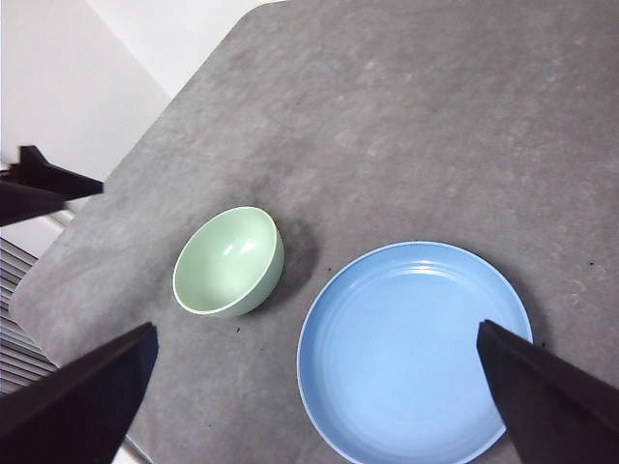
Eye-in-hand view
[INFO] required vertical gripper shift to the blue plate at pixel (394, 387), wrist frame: Down by 0.186 m.
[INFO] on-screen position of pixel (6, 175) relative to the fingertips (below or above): Above.
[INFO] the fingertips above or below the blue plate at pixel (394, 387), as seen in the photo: Above.
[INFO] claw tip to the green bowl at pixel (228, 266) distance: 0.436 m.
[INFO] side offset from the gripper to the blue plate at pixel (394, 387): Right by 0.065 m.
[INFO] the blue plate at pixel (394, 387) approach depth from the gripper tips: 0.193 m.
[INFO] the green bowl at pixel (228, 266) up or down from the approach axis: Down.
